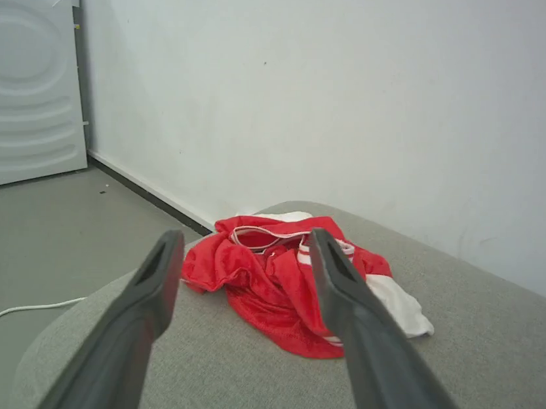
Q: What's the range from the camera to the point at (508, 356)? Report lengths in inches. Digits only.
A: 12.1
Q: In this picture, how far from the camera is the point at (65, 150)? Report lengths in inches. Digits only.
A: 51.9
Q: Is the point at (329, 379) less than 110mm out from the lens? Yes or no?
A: No
